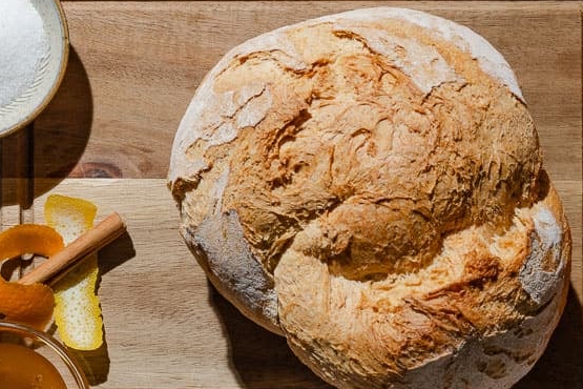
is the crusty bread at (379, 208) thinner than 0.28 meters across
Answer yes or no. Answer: yes
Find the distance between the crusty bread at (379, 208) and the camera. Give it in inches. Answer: 18.6 inches, roughly.
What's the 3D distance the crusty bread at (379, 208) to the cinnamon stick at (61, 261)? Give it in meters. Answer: Somewhere around 0.159 meters.
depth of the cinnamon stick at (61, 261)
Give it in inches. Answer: Roughly 22.0 inches.
